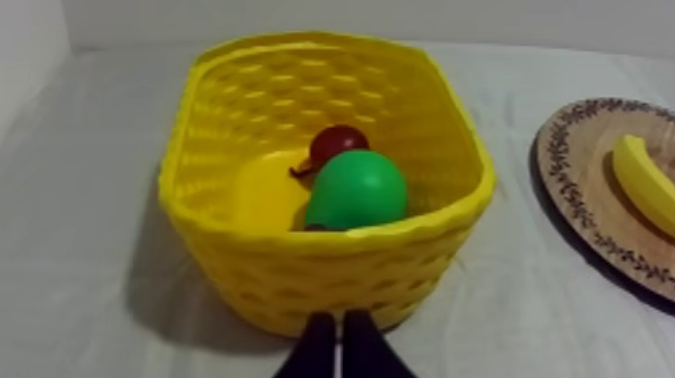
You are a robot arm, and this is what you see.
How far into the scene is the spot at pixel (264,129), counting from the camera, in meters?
0.432 meters.

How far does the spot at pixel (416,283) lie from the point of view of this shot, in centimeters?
26.8 centimeters.

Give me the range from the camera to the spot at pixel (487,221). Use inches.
15.6 inches.

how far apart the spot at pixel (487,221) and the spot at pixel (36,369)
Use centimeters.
34.5 centimeters.

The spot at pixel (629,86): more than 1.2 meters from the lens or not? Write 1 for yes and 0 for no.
0

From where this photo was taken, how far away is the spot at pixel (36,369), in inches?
11.1 inches.

